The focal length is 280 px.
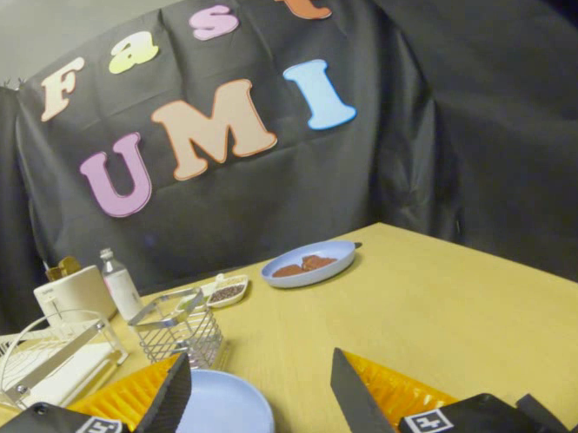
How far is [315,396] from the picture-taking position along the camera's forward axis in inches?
8.17

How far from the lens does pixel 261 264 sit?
0.729 m

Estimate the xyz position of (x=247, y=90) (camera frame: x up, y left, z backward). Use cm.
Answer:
(51.1, 13.4, -90.1)

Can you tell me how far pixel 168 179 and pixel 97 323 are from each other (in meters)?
0.693

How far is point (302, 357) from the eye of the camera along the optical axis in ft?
0.921

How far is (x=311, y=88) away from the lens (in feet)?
2.908

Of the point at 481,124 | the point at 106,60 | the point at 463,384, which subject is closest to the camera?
the point at 463,384

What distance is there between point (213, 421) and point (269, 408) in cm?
6.7

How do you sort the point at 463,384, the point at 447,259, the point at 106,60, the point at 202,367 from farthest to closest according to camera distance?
the point at 106,60 → the point at 447,259 → the point at 202,367 → the point at 463,384

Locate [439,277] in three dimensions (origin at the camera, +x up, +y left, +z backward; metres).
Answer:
(-0.098, -0.229, -0.379)

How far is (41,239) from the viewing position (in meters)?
0.868

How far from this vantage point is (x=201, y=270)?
95.7cm

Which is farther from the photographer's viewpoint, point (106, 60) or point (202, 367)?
point (106, 60)

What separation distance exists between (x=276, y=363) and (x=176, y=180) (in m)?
0.824

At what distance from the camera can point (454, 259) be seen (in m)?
0.421

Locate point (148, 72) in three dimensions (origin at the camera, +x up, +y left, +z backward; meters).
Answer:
(0.682, 0.533, -0.894)

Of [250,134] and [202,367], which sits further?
[250,134]

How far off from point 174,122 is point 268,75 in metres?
0.385

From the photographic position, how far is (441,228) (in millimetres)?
859

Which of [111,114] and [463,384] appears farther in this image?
[111,114]

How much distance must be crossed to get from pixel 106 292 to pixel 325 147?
833mm

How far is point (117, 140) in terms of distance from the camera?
2.990 ft

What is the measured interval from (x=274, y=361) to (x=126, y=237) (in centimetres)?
88.7
